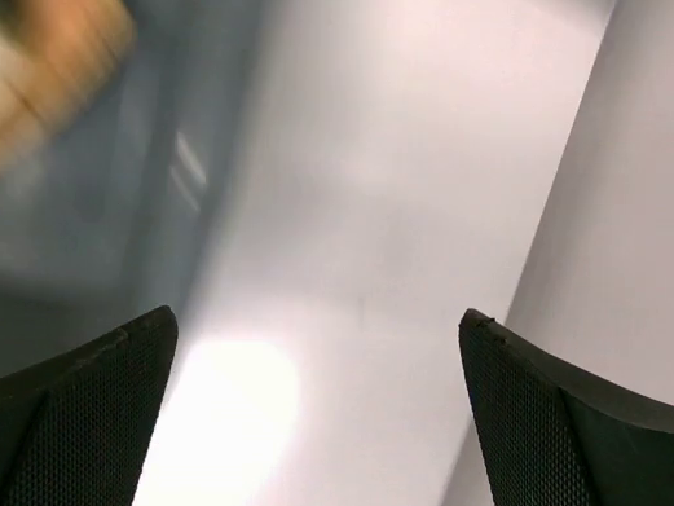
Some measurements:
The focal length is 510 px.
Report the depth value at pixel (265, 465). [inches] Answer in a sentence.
From the lens, pixel (265, 465) is about 16.8 inches away.
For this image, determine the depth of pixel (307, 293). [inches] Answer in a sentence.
In this image, the depth of pixel (307, 293) is roughly 15.9 inches.
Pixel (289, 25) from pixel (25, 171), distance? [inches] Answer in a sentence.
The distance from pixel (289, 25) to pixel (25, 171) is 7.9 inches.
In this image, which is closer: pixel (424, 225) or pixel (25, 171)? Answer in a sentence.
Comparing how far pixel (424, 225) and pixel (25, 171) are from the camera, the nearer is pixel (25, 171).
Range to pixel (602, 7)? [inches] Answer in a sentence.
Along the camera's viewing axis, pixel (602, 7) is 17.3 inches out.
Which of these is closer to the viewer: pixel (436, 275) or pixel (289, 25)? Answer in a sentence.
In this photo, of pixel (436, 275) and pixel (289, 25), the one closer to the camera is pixel (289, 25).
